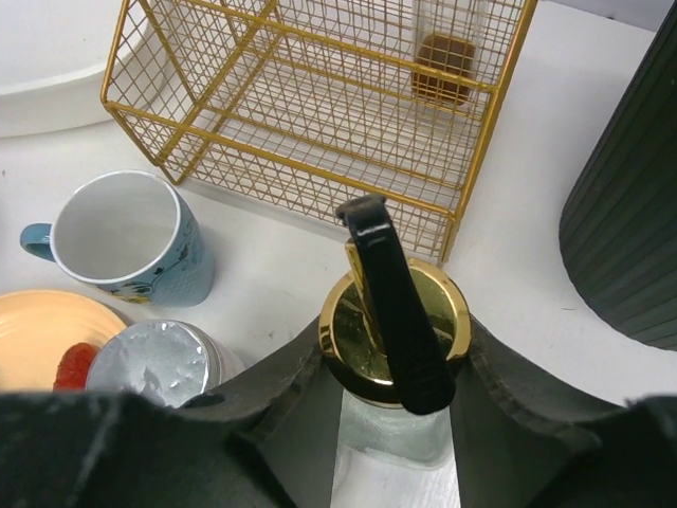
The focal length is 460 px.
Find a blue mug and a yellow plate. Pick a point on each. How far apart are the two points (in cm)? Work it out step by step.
Blue mug: at (124, 240), depth ≈ 34.1 cm
Yellow plate: at (15, 332), depth ≈ 35.3 cm
Offset across the image ≈ 11.8 cm
Depth offset = 35.3 - 34.1 = 1.2 cm
Total distance = √(offset across the image² + depth offset²) = √(11.8² + 1.2²) = 11.9 cm
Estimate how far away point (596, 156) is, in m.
0.326
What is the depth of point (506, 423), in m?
0.066
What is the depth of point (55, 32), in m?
0.489
